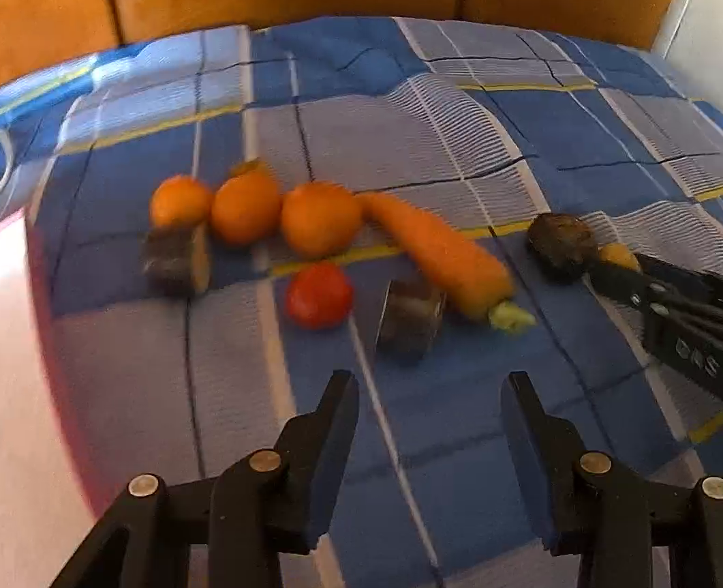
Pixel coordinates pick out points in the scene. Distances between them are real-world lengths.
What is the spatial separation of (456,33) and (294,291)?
0.335m

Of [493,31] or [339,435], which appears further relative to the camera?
[493,31]

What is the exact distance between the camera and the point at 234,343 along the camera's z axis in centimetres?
19.0

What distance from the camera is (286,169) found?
258 mm

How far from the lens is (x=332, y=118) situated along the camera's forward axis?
0.941ft

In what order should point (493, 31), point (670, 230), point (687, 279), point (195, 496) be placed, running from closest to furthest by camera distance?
1. point (195, 496)
2. point (687, 279)
3. point (670, 230)
4. point (493, 31)

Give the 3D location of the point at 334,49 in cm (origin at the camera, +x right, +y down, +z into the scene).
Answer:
(-3.1, -21.6, 32.9)

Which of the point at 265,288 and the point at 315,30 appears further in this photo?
the point at 315,30

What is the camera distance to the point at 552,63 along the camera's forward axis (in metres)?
0.352

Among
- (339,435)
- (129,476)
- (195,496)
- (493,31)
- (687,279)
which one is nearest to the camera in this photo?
(195,496)

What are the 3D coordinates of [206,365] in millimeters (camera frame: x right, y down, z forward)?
(-72, 33, 182)

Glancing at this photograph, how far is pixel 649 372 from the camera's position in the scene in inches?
6.90

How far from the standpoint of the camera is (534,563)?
131mm

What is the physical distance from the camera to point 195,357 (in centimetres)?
18.4

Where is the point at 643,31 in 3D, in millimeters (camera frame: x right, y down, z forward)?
(438, -425, 460)

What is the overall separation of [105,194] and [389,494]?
25.3 cm

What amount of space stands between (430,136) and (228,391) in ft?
0.698

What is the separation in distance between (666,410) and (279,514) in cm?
19.1

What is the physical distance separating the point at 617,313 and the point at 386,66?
255mm

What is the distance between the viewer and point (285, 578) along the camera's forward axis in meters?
0.131

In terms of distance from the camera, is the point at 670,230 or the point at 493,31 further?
the point at 493,31

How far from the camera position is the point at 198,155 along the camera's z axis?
0.266 m

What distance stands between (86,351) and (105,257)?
6.1 cm
